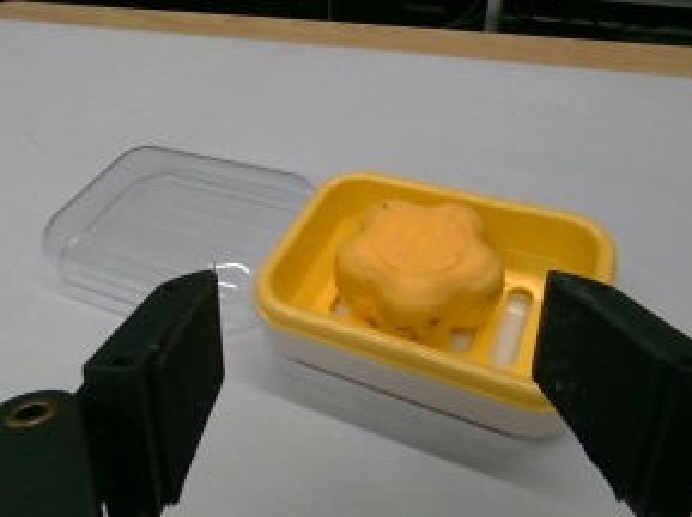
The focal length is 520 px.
> To move the lid away from the middle of the image, do I slide it left or right?
Left
> Measuring sideways from the dish at (568, 235), which edge of the frame, left or right, could a ruler reach only in the longest distance?
Left
> If the soap were pushed toward the left edge of the photo, would it get horizontally farther from the lid?
No
> If this photo were flipped left to right, which half would the part of the dish at (568, 235) appear in, left or right?
Left
> A gripper starting at the camera moves straight at a fixed speed. Which of the lid or the soap takes more time to reach?
The lid
